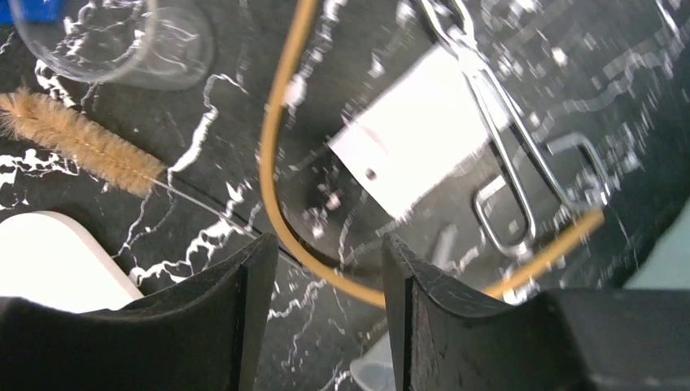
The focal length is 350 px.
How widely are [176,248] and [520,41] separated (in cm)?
24.5

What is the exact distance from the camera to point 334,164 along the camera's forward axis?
216mm

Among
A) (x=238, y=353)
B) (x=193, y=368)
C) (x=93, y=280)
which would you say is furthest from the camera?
(x=93, y=280)

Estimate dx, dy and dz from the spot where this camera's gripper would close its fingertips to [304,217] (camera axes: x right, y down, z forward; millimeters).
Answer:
(-18, -6, 74)

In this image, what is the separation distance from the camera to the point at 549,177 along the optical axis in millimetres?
207

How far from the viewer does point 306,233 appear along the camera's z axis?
8.87 inches

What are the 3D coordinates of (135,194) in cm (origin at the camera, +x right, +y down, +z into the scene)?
(-13.5, -0.3, 22.5)

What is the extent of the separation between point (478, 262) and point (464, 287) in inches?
5.81

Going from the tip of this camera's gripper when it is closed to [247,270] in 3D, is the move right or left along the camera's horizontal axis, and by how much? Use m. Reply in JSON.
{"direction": "left", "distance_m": 0.020}

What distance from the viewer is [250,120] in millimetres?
212

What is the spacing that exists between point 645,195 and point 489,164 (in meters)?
0.097

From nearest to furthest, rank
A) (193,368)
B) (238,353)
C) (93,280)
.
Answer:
(193,368) → (238,353) → (93,280)

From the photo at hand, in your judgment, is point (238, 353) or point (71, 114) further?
point (71, 114)

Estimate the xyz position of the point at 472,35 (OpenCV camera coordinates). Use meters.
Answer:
(0.070, -0.091, 0.195)

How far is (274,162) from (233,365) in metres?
0.145

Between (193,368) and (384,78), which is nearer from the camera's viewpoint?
(193,368)

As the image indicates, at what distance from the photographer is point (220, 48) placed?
0.670 ft

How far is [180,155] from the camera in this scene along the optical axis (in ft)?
0.716

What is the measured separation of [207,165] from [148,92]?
0.182ft

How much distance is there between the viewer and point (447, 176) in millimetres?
213

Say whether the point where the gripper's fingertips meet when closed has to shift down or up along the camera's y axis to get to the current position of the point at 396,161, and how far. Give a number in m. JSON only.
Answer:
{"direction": "up", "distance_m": 0.040}

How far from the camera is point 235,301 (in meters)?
0.090

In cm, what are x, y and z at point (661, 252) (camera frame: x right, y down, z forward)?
(18.7, 3.1, 20.7)

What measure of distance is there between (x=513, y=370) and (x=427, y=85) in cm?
18.1

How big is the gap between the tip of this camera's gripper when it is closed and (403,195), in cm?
7.8

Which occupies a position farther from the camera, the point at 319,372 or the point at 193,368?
the point at 319,372

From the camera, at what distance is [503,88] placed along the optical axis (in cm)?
19.9
